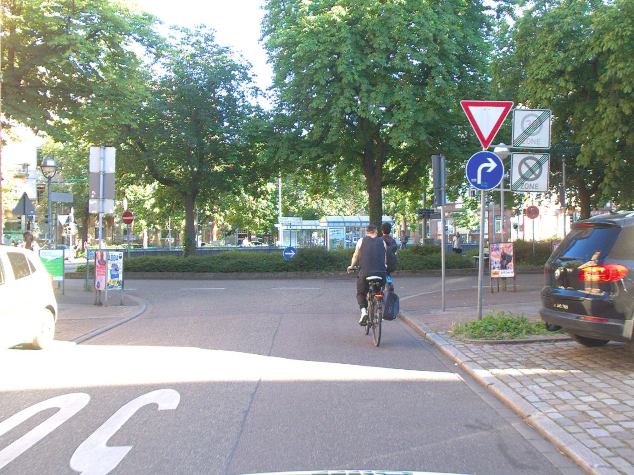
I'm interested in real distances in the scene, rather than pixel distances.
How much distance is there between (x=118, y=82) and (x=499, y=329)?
1413 cm

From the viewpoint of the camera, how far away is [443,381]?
696 centimetres

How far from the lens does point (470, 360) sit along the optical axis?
783cm

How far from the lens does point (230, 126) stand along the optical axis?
89.7ft

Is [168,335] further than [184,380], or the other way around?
[168,335]

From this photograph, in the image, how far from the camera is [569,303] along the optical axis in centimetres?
740

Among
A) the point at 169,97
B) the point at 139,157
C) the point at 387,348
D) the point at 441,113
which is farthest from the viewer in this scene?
the point at 169,97

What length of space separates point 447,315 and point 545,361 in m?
4.52

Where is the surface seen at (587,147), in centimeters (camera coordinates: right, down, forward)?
(801, -255, 1875)

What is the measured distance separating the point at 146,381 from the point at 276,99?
21472mm

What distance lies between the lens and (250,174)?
30.4 m

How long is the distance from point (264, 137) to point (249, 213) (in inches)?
1442

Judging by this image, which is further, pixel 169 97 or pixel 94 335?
pixel 169 97

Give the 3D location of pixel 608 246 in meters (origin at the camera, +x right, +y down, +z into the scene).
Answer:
(3.22, 0.09, 7.02)

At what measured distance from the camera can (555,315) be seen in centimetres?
763

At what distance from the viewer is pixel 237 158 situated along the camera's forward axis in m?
32.2

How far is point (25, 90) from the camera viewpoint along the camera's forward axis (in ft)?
62.9

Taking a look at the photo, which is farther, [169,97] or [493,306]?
[169,97]

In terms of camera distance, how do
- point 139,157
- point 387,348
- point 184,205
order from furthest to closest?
1. point 184,205
2. point 139,157
3. point 387,348

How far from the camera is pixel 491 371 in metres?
7.19

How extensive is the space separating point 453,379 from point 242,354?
9.32ft

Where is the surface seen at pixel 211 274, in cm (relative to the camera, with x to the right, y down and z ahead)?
(-443, 148, 2695)

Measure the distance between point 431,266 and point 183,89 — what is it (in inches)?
486
